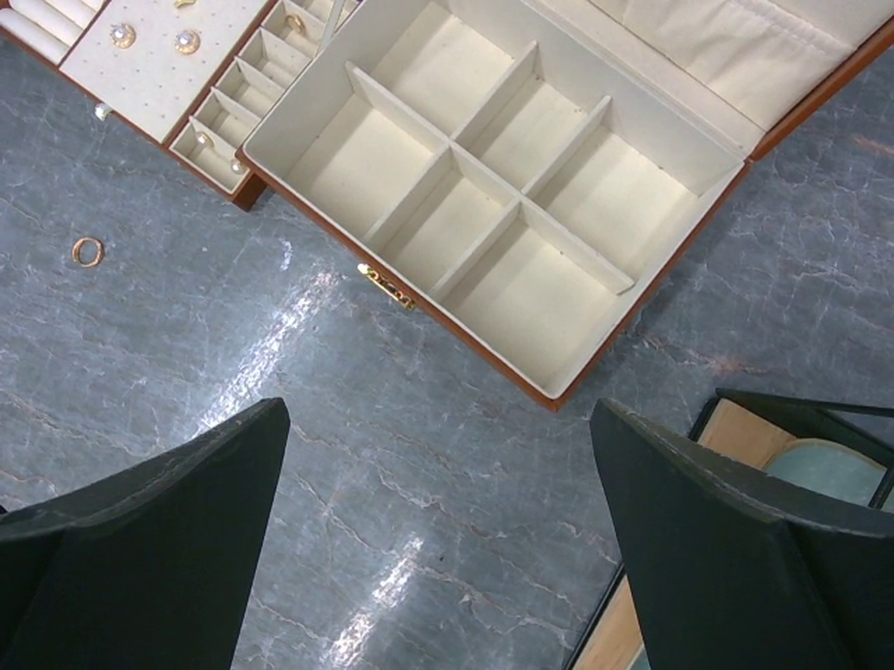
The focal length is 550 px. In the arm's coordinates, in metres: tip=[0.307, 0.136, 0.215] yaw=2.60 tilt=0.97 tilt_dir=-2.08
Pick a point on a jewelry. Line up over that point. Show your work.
Jewelry: at (122, 31)
Where the gripper would land: (456, 400)
Gap right in the image ~ -0.212 m
Gap up in the image ~ 0.236 m
Image right, in the arm's axes = (cos(yaw), sin(yaw)) = (cos(2.60), sin(2.60)) = (-0.857, 0.516)
Image up, in the arm's axes = (-sin(yaw), cos(yaw)) = (-0.516, -0.857)
Move = gap right * image right + gap up * image up = -0.212 * (-0.857, 0.516) + 0.236 * (-0.516, -0.857) = (0.060, -0.312) m
Target = tip + move = (0.307, 0.136) + (0.060, -0.312) = (0.367, -0.176) m
Distance to move = sqrt(0.060**2 + (-0.312)**2) = 0.318 m
Already lined up (within 0.02 m)? 0.318 >= 0.02, so no
